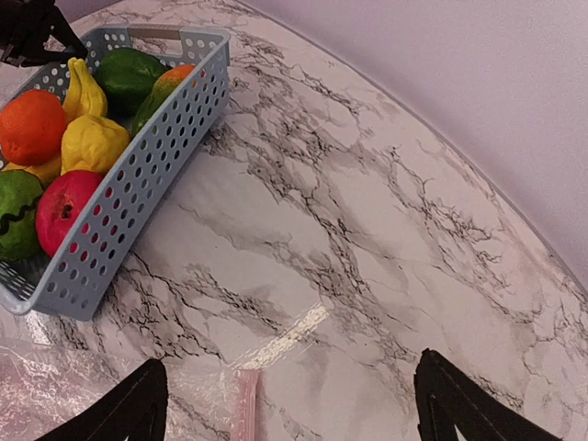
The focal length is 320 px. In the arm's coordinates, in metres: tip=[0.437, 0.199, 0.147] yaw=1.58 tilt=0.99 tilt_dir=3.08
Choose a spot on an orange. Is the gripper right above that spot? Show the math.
Orange: pixel (33, 124)
Spot straight below the gripper: (269, 383)
Error right in the picture ~ -0.216 m
Error up in the picture ~ 0.176 m
Picture right, in the arm's axes = (cos(yaw), sin(yaw)) = (cos(1.58), sin(1.58)) = (-0.009, 1.000)
Picture up, in the arm's axes = (-sin(yaw), cos(yaw)) = (-1.000, -0.009)
Move = error right * picture right + error up * picture up = -0.216 * (-0.009, 1.000) + 0.176 * (-1.000, -0.009) = (-0.174, -0.218) m
Goal = tip + move = (0.437, 0.199) + (-0.174, -0.218) = (0.263, -0.019) m
Length of the move = sqrt((-0.174)**2 + (-0.218)**2) = 0.279 m
Lined up (within 0.02 m)? 0.279 >= 0.02, so no
